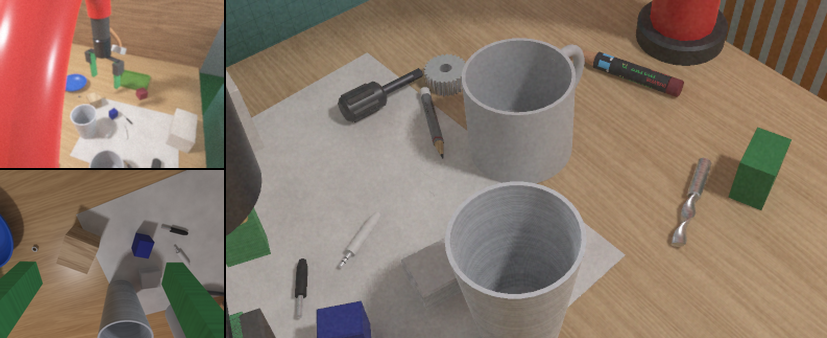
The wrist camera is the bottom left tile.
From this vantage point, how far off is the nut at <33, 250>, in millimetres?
253
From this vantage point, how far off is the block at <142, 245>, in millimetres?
215
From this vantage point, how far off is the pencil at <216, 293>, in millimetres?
299
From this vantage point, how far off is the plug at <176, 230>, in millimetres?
233
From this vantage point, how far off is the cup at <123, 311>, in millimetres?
205
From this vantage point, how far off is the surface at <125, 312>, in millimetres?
201
